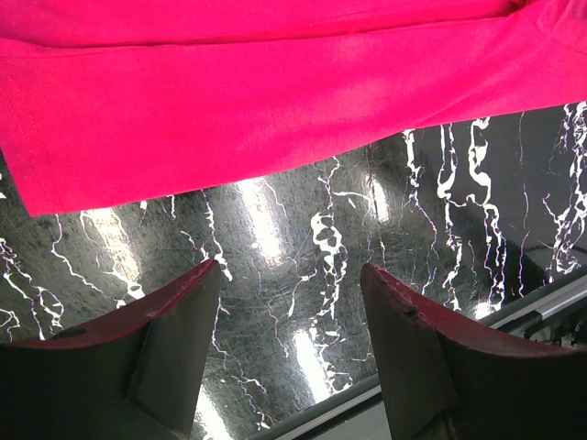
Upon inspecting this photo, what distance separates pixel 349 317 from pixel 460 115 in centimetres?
21.1

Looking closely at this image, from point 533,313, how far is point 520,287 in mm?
52

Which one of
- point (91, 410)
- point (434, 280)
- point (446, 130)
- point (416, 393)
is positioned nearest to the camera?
point (91, 410)

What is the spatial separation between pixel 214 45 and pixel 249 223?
0.129 meters

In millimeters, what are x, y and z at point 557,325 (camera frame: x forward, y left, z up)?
(460, -341, -133)

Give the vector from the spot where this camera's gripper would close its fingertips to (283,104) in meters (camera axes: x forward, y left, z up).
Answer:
(0.106, 0.006, 0.105)

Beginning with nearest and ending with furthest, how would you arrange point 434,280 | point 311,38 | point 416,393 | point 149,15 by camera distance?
point 416,393 < point 149,15 < point 311,38 < point 434,280

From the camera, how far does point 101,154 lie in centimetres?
22.7

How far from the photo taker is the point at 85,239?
0.817ft

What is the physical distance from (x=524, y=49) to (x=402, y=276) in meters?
0.226

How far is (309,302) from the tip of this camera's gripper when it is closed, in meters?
0.188

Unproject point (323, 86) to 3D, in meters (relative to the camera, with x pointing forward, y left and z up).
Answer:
(0.260, -0.021, 0.100)

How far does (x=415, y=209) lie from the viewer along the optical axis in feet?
1.106

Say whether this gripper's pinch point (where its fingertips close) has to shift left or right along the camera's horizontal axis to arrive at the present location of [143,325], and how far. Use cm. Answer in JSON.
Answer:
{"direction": "left", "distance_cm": 3.2}

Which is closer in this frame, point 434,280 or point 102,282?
point 102,282

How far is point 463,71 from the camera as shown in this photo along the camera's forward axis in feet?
0.953

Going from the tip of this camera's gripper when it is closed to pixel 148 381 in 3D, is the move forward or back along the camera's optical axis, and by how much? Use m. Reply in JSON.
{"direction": "back", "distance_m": 0.071}

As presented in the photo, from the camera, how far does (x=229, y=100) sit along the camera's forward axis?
0.795 feet

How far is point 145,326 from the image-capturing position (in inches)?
3.08

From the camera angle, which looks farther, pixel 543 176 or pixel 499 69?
pixel 543 176

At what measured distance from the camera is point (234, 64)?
0.236 metres

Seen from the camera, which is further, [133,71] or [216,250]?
[216,250]

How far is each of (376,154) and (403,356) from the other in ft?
0.771

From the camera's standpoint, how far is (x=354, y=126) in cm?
27.8

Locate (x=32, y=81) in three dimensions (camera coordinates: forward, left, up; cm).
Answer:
(19.6, 14.6, 7.9)

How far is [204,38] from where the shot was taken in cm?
22.6

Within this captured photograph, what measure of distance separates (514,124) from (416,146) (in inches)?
4.46
